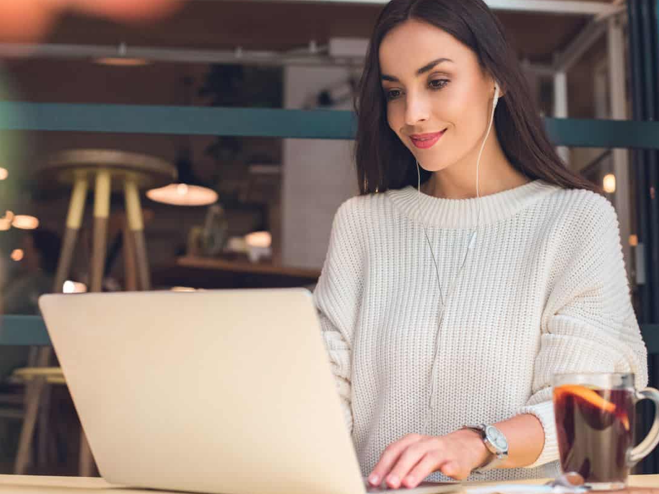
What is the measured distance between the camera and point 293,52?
10.3 feet

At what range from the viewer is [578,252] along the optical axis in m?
1.38

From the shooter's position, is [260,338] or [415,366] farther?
[415,366]

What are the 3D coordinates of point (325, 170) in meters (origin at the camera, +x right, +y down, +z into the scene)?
(-0.02, -0.40, 4.63)

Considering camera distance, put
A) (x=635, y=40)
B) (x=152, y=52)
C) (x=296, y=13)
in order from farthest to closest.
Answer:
(x=152, y=52) → (x=296, y=13) → (x=635, y=40)

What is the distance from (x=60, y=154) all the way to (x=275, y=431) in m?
2.08

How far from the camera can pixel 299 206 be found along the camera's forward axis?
463 cm

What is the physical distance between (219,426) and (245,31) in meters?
2.11

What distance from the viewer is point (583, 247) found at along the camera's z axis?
1.38 meters

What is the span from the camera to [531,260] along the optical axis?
143cm

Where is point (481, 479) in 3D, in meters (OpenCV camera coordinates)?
(0.23, 0.35, 1.37)

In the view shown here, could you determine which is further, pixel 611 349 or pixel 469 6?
pixel 469 6

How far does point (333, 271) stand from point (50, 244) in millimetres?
3614

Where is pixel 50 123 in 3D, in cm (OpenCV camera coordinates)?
(-54, -24, 172)

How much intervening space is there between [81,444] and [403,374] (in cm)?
180

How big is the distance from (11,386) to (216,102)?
248 cm

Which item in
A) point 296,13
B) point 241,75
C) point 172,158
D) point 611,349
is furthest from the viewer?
point 172,158

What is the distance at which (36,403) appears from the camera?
3.11 meters

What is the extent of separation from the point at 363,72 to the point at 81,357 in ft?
3.19

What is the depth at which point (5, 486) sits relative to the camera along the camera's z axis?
0.87 metres

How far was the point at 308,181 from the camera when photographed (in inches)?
182

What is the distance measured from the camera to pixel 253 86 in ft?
21.6

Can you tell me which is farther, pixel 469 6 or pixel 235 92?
pixel 235 92
